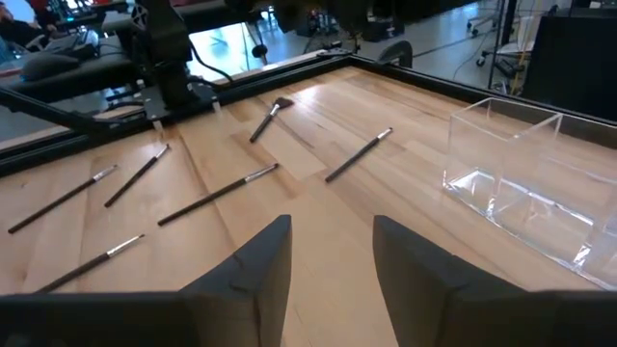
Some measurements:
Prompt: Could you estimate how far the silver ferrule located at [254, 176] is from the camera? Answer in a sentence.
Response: Seen from the camera, the silver ferrule located at [254, 176] lies at a depth of 37.9 cm.

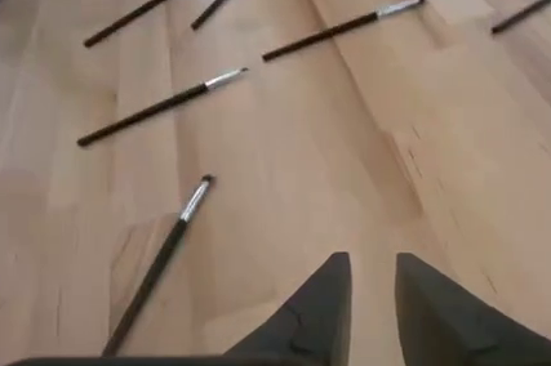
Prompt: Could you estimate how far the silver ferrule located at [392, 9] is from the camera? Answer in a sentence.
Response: Seen from the camera, the silver ferrule located at [392, 9] lies at a depth of 36.4 cm.

